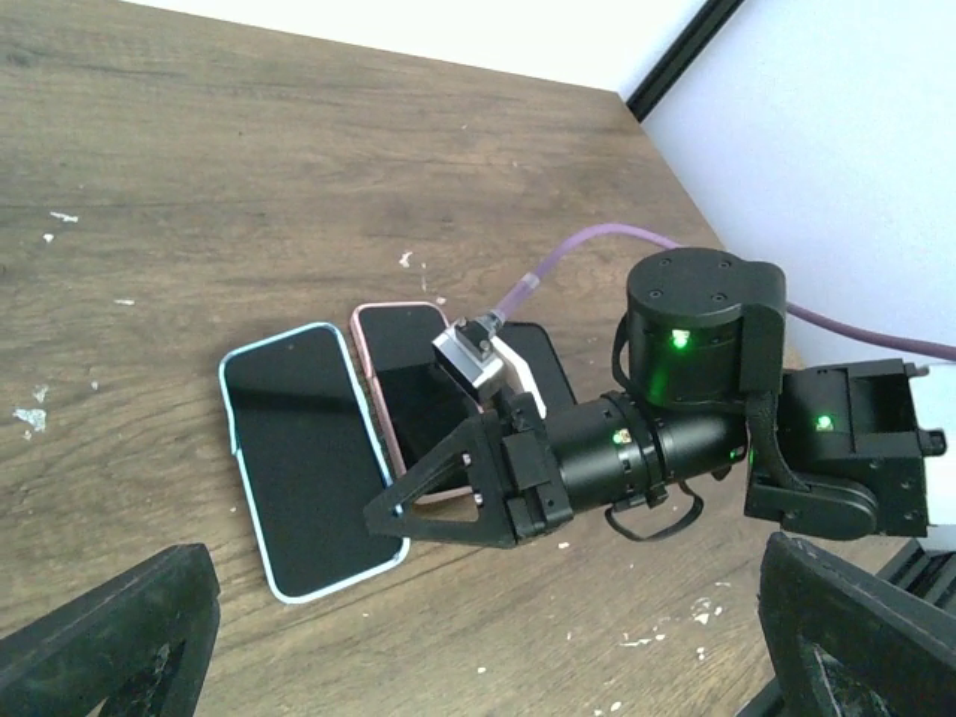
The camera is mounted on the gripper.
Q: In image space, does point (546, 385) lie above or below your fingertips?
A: above
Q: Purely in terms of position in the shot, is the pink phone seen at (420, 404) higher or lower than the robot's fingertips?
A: higher
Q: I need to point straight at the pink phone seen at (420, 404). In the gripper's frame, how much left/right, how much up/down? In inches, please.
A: 1.8 to the left; 4.9 down
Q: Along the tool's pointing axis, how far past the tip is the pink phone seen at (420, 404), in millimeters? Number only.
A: 286
